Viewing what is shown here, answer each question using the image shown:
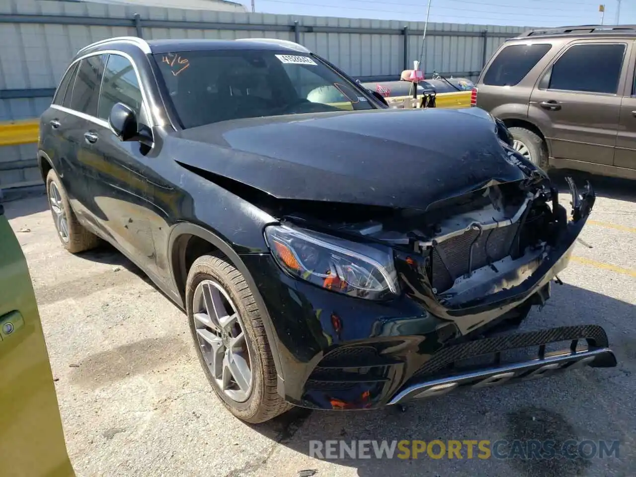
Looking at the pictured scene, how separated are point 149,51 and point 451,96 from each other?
27.8ft

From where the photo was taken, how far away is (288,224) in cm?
213

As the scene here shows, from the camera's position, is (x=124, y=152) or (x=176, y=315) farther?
(x=176, y=315)

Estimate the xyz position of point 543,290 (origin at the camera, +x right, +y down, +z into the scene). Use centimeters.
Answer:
(117, 27, 269)

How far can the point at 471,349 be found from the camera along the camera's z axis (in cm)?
217

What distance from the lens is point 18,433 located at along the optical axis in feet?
4.94

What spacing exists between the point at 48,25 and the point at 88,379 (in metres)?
8.25

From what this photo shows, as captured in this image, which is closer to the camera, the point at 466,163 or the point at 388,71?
the point at 466,163

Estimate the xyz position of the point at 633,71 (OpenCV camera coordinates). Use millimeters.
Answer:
(3632, -1918, 5973)

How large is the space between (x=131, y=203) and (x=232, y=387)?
1.31 metres

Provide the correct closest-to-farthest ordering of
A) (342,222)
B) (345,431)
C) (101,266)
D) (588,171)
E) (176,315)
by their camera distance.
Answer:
(342,222)
(345,431)
(176,315)
(101,266)
(588,171)

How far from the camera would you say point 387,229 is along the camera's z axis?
7.04 feet

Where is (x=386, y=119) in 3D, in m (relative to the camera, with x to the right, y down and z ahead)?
(0.39, -0.68, 2.93)

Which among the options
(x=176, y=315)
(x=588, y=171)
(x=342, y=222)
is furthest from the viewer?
(x=588, y=171)

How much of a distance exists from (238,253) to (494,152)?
1.35m

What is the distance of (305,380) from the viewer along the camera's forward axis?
2068mm

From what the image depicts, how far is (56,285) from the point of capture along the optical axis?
4449 mm

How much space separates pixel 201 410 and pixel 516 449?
5.18 ft

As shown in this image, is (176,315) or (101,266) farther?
(101,266)

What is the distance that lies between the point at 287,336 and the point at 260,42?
268 centimetres

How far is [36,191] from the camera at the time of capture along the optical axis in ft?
27.8

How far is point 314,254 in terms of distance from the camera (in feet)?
6.72

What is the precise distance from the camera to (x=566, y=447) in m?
2.39
